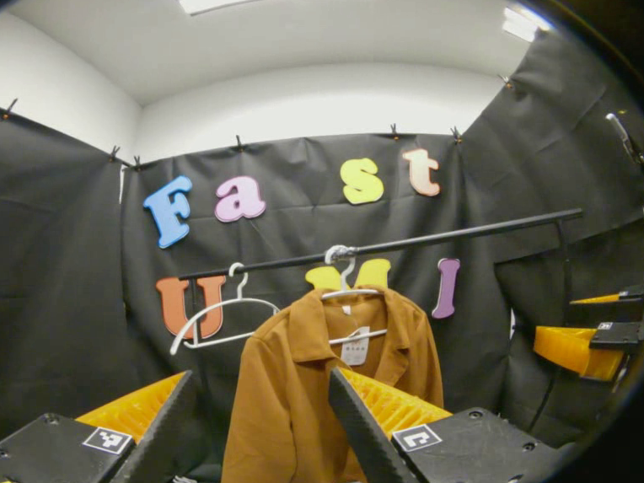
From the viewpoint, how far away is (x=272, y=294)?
97.6 cm

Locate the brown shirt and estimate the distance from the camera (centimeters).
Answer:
(308, 394), 37.5 centimeters

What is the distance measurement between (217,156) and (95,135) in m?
1.032

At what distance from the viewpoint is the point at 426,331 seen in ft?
1.558

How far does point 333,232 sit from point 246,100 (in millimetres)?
1347

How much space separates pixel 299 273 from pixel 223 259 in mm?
305

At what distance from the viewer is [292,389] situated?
367 millimetres

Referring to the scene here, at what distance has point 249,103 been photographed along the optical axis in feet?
5.330

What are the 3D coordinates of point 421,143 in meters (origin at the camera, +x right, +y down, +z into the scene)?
(0.482, -0.516, 1.147)

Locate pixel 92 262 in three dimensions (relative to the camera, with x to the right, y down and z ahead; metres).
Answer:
(-0.856, 0.078, 0.758)

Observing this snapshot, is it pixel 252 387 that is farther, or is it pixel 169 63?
pixel 169 63

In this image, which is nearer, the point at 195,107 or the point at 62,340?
the point at 62,340

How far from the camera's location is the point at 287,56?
5.327ft

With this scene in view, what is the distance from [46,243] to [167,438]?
99.0 centimetres

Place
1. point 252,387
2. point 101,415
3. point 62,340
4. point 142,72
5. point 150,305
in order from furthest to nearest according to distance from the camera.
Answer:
point 142,72, point 150,305, point 62,340, point 252,387, point 101,415

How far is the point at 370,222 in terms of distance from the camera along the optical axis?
1067 millimetres

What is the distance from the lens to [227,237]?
1.035 meters

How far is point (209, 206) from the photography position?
1.059 metres

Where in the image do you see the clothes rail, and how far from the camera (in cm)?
(400,243), 43.2 cm
